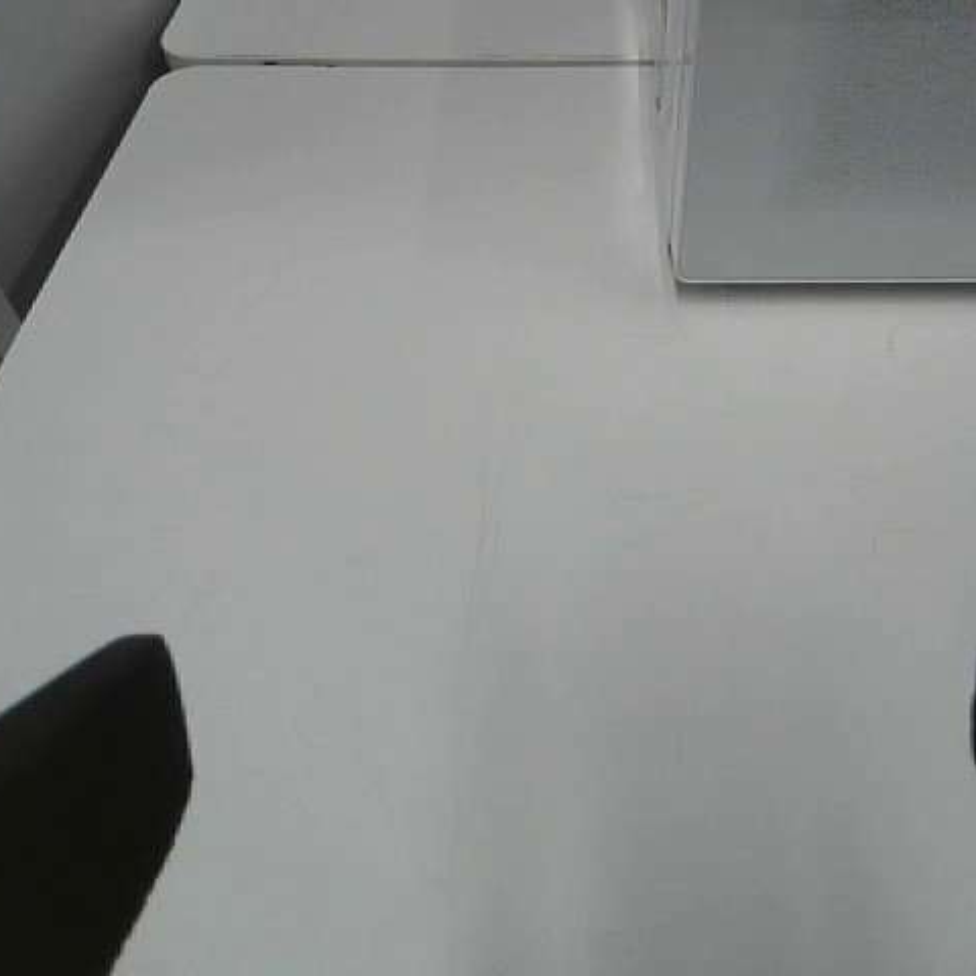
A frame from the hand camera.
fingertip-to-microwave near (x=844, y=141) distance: 40.0 cm
